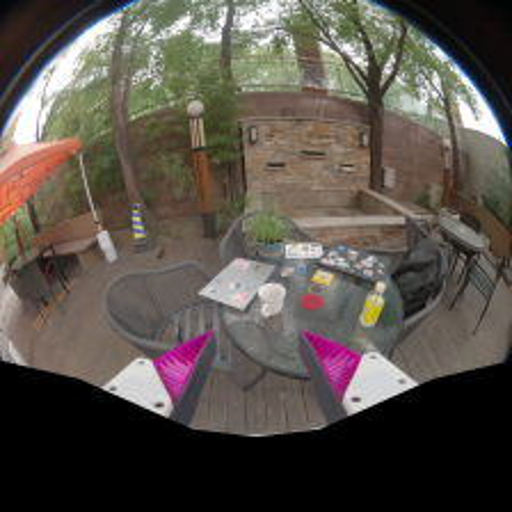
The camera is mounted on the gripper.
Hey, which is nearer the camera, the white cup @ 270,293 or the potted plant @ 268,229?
That's the white cup.
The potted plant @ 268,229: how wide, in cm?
It measures about 22.4 cm.
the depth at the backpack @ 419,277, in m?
That's 0.748 m.
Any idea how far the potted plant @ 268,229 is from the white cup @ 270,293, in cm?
Estimated: 34.3 cm.
